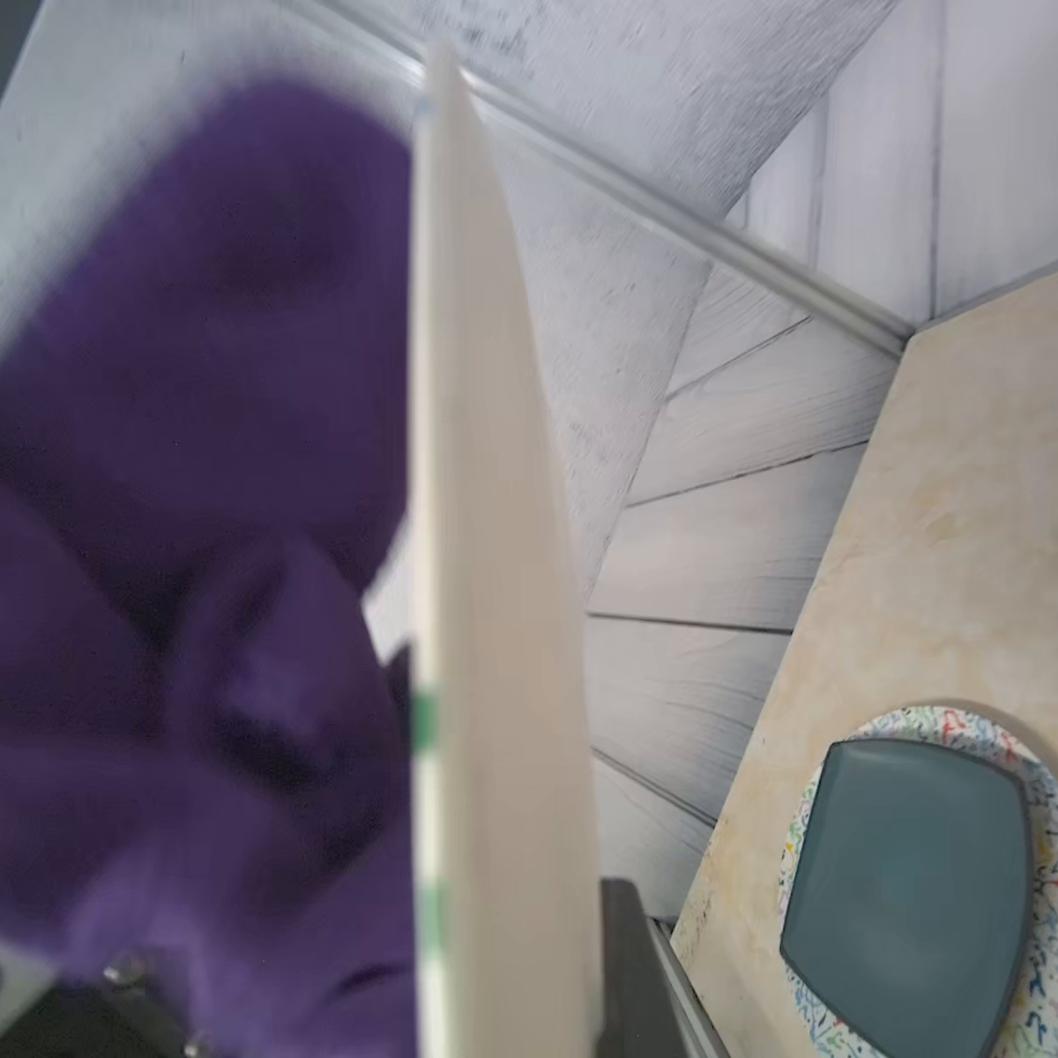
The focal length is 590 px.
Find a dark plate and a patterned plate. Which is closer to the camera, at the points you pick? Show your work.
Dark plate: pixel (909, 897), depth ≈ 39.6 cm
Patterned plate: pixel (1050, 1019), depth ≈ 31.4 cm
Comparison: 31.4 < 39.6
Answer: patterned plate
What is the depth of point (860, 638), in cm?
55.5
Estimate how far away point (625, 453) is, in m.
0.668
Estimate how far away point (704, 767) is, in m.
0.716
